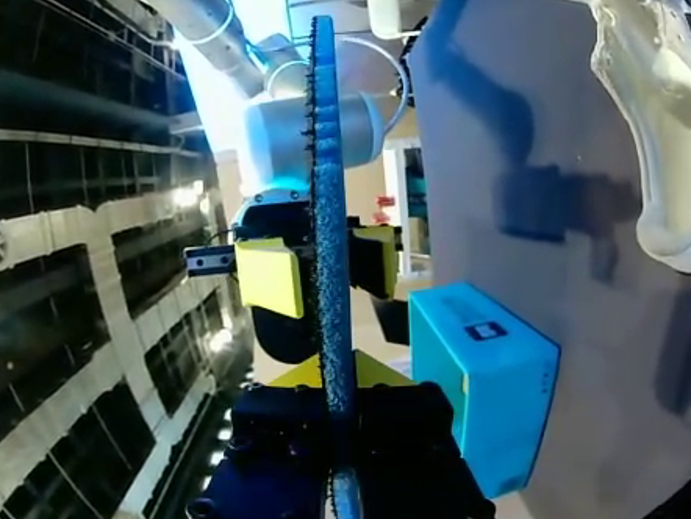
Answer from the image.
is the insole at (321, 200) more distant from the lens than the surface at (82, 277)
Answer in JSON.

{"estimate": false}

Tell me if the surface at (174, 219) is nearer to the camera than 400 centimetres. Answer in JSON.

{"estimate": false}

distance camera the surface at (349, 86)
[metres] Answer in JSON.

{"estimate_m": 1.978}

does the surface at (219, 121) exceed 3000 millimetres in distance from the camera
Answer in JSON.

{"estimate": false}

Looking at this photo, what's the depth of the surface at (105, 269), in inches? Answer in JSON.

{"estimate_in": 140.4}

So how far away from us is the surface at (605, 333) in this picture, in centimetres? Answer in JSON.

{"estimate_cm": 27.3}

